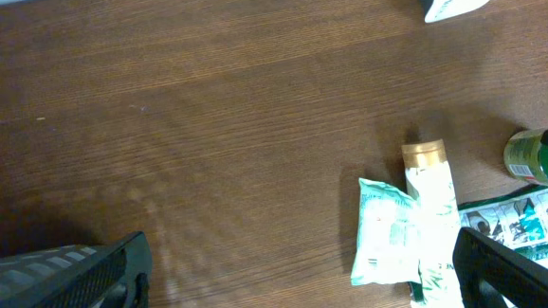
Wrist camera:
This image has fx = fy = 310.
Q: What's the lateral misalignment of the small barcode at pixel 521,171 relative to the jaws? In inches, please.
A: right by 10.2 inches
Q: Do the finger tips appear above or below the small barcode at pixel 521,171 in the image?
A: below
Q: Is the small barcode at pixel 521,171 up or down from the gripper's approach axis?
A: down
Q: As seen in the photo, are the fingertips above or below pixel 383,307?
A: above
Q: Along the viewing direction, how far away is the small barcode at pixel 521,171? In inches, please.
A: 14.2 inches
